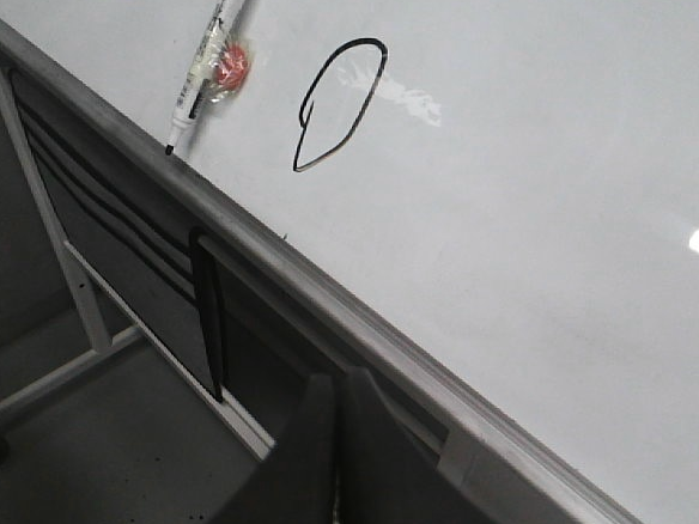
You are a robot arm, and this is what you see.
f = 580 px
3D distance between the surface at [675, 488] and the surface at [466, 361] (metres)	0.102
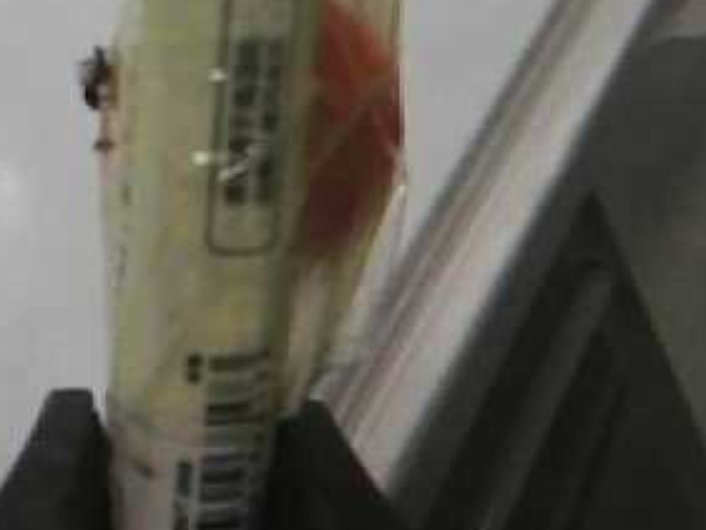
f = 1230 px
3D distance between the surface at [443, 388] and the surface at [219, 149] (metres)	0.141
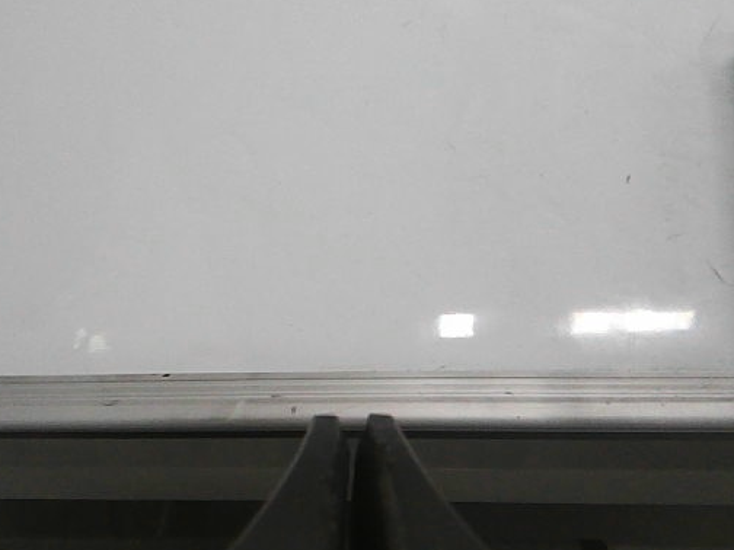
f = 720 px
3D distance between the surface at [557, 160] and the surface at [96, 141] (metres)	0.181
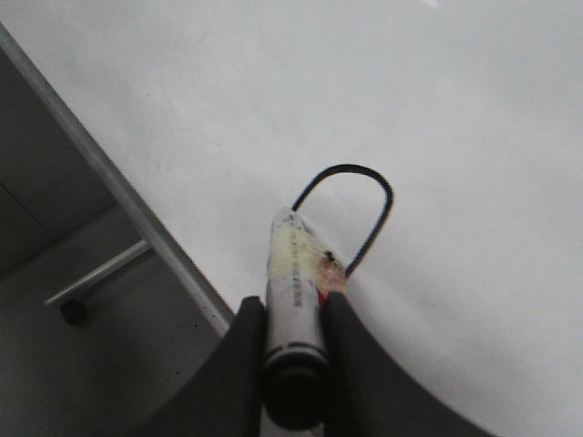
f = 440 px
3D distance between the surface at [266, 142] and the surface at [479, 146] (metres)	0.106
